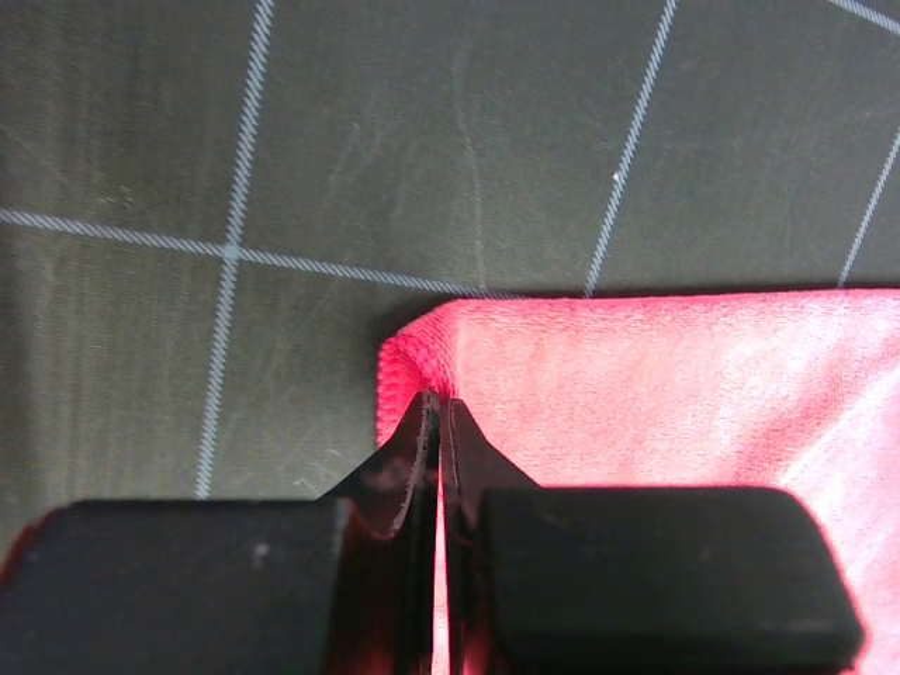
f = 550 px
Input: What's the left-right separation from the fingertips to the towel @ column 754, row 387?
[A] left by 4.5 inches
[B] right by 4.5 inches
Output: B
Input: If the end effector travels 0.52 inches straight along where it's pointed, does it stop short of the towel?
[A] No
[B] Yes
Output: B
